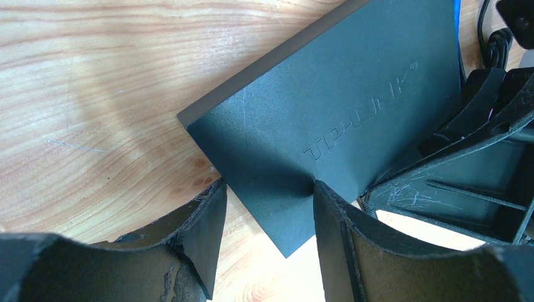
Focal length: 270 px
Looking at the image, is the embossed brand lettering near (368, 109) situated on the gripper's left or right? right
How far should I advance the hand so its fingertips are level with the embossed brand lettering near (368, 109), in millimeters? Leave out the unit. 33
